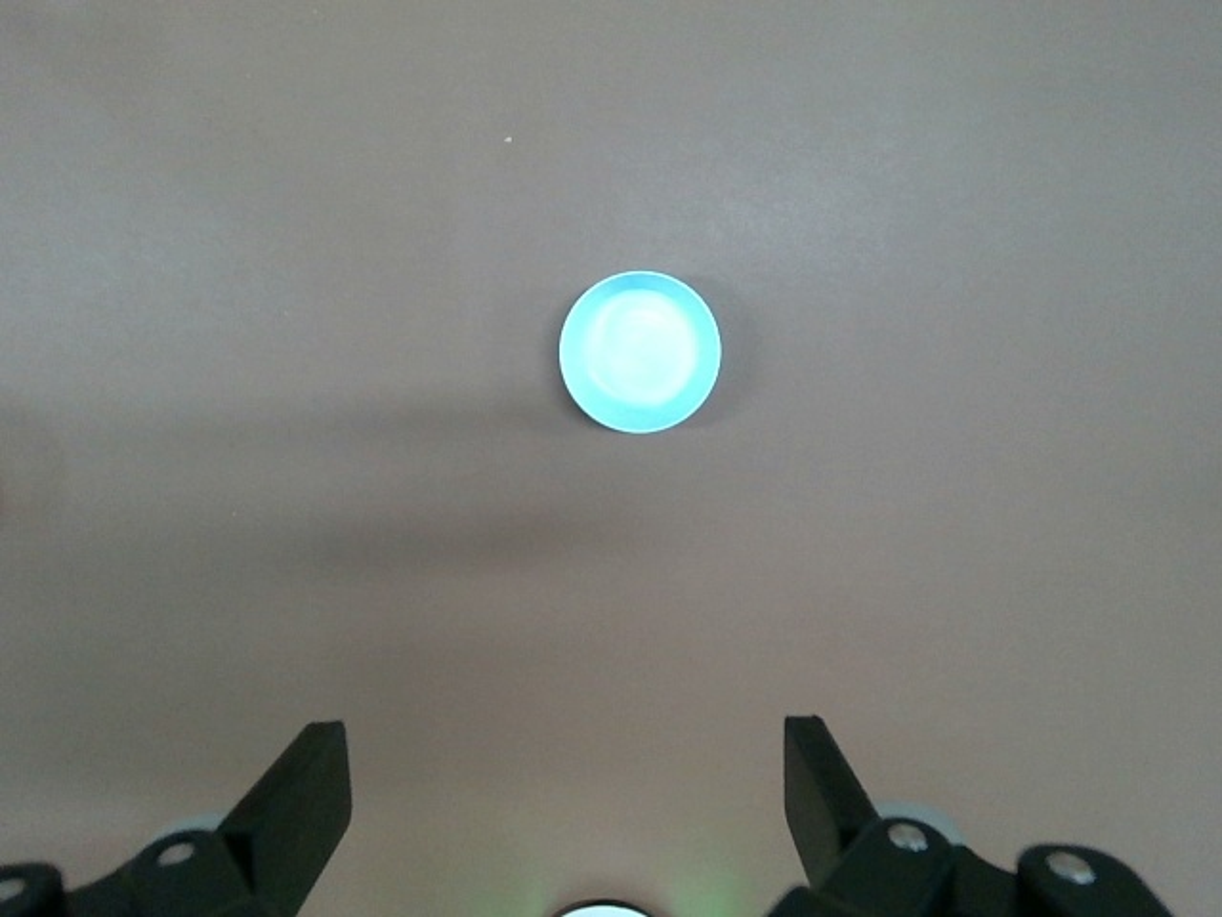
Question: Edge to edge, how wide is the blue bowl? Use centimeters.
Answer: 12.4

